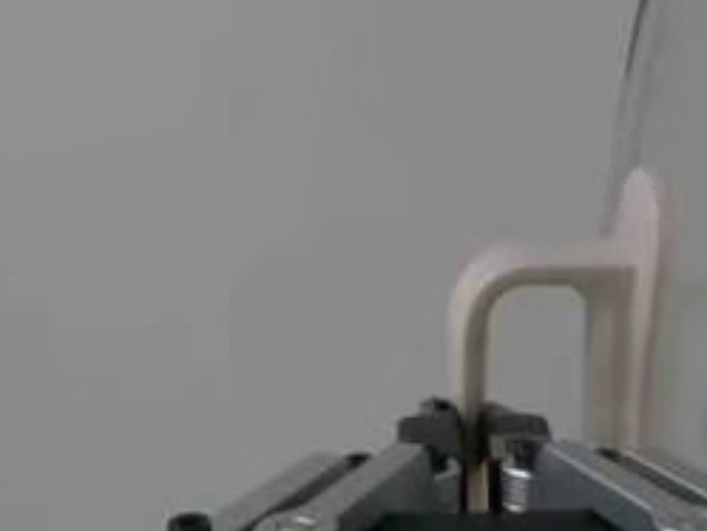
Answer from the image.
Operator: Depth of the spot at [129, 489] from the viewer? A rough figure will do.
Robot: 66 centimeters.
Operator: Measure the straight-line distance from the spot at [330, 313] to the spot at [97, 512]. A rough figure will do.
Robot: 23 centimeters.
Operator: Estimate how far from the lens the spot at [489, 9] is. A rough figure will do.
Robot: 52 centimeters.
